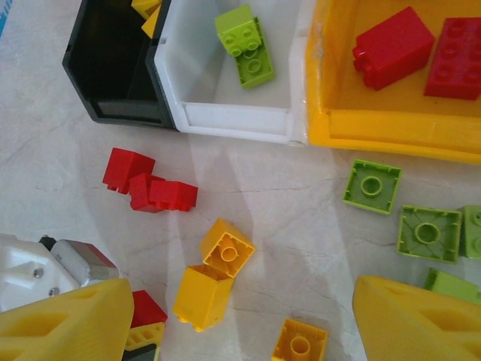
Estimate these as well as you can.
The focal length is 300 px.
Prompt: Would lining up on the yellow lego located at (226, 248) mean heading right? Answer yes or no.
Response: No.

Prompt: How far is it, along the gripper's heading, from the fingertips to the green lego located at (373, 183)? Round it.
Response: Around 11 centimeters.

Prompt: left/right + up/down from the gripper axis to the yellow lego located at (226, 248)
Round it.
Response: Left by 1 centimeter and down by 8 centimeters.

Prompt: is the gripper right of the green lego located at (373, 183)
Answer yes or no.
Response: No.

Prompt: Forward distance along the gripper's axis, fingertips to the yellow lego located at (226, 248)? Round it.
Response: Around 12 centimeters.

